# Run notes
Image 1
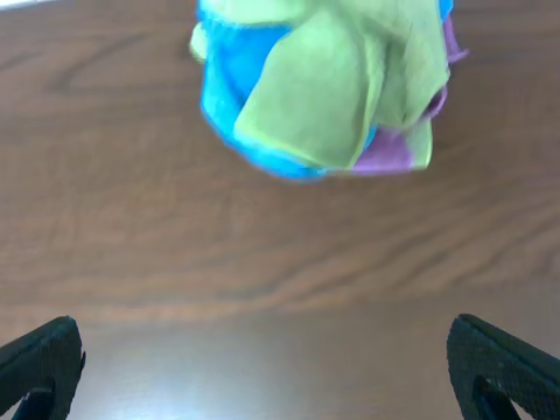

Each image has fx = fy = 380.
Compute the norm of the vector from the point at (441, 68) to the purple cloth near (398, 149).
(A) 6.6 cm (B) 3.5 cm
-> (A) 6.6 cm
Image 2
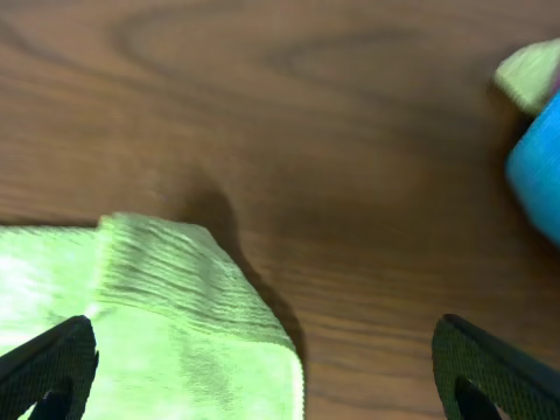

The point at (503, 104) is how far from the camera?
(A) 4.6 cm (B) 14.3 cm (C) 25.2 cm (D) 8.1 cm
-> (C) 25.2 cm
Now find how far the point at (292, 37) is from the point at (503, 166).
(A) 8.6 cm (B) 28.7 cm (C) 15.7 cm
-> (C) 15.7 cm
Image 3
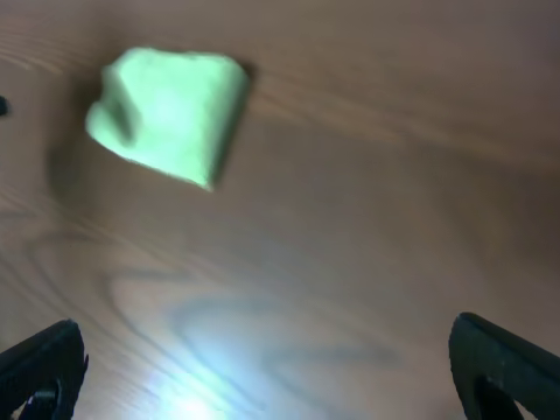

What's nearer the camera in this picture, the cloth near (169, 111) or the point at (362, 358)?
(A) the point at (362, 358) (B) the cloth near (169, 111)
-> (A) the point at (362, 358)
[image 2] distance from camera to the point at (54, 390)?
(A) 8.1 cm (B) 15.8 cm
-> (A) 8.1 cm
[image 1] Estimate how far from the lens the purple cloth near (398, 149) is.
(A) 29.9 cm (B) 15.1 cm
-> (A) 29.9 cm
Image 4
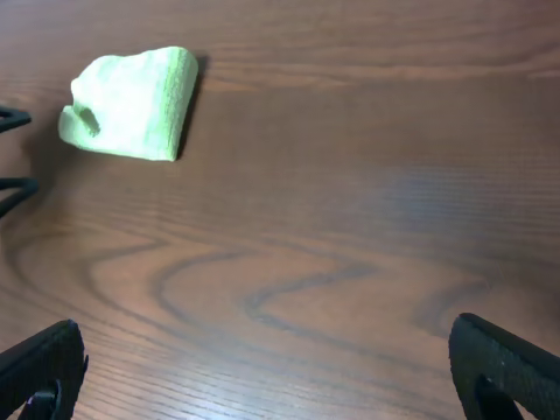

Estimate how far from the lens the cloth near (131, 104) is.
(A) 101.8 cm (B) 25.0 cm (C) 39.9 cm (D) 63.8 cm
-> (C) 39.9 cm
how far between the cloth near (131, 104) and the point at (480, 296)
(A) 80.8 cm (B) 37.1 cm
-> (B) 37.1 cm
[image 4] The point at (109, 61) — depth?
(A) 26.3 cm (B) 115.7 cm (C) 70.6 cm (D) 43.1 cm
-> (D) 43.1 cm
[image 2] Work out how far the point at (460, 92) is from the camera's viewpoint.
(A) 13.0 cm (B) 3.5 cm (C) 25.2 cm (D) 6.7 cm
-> (C) 25.2 cm
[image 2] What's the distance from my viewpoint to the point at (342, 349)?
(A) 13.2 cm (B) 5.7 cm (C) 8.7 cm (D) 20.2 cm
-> (D) 20.2 cm
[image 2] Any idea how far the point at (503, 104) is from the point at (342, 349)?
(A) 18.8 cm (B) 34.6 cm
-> (A) 18.8 cm
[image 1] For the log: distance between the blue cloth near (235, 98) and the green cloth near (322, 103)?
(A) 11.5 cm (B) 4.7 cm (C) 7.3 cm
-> (C) 7.3 cm
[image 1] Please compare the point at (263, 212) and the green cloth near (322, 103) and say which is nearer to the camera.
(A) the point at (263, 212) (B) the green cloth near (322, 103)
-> (B) the green cloth near (322, 103)
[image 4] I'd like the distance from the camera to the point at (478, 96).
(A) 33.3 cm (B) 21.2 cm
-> (A) 33.3 cm
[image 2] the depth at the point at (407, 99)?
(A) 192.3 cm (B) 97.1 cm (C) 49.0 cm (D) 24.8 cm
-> (D) 24.8 cm
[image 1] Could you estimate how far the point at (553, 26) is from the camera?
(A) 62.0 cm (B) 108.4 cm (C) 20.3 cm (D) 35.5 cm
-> (D) 35.5 cm
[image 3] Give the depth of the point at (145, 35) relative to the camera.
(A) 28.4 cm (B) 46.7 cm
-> (B) 46.7 cm
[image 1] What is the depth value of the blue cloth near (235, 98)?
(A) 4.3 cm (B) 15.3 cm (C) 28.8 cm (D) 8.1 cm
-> (C) 28.8 cm
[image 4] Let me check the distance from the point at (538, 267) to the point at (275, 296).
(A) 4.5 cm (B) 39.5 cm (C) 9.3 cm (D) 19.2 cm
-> (D) 19.2 cm
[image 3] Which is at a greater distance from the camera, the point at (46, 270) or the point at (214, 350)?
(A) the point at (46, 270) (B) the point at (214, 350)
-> (A) the point at (46, 270)
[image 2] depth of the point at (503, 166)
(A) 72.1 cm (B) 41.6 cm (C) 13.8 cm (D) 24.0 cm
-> (D) 24.0 cm
